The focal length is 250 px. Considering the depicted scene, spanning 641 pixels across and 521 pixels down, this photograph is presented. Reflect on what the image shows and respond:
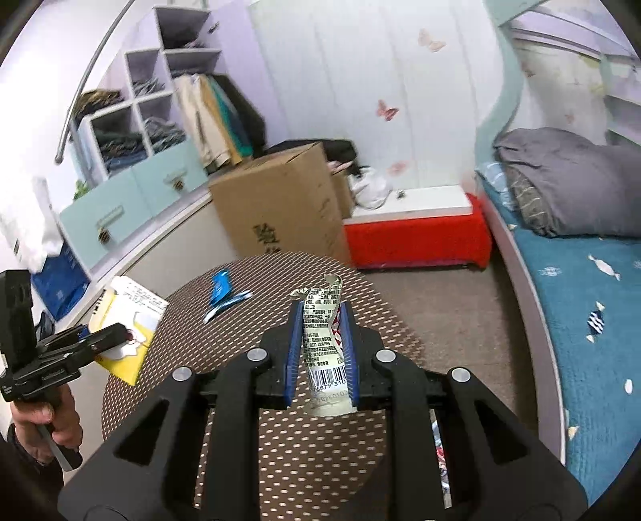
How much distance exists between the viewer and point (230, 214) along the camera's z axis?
1.03 metres

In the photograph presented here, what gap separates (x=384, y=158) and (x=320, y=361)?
4.782 ft

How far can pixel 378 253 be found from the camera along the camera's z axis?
1.33m

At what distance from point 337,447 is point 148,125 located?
1.21 meters

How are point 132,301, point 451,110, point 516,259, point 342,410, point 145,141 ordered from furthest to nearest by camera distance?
point 451,110, point 145,141, point 516,259, point 132,301, point 342,410

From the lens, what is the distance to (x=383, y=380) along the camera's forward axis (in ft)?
0.22

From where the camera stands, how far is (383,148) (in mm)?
1349

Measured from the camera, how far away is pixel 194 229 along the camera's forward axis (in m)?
0.95

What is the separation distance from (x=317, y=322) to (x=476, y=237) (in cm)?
125.9

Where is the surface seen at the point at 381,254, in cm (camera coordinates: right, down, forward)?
(32.6, 4.0, 133.0)

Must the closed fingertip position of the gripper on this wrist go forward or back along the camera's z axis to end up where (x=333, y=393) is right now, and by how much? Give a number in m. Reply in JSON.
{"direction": "back", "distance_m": 0.038}

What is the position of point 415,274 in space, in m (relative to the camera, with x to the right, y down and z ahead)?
(0.540, 0.158, 1.356)

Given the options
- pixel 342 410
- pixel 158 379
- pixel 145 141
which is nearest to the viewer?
pixel 342 410

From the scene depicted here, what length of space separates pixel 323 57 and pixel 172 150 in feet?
3.18

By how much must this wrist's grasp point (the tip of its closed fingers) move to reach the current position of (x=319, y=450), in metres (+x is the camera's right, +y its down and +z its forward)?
(-0.004, 0.168, 0.057)

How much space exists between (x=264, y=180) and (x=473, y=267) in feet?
3.98

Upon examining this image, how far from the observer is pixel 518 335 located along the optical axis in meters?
0.80

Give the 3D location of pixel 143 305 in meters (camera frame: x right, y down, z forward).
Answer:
(-0.167, 0.055, 0.181)

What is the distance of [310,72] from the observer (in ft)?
3.90

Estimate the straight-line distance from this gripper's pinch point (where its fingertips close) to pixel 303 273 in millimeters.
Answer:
331

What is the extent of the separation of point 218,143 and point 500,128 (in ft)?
4.98

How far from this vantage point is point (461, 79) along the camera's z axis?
94.8 centimetres

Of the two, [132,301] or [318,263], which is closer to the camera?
[132,301]

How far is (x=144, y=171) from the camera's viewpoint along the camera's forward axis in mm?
789

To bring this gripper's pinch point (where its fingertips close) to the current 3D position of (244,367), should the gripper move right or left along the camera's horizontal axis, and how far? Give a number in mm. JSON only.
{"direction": "left", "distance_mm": 26}

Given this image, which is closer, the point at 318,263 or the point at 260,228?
the point at 318,263

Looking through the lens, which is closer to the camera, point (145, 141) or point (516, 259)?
point (516, 259)
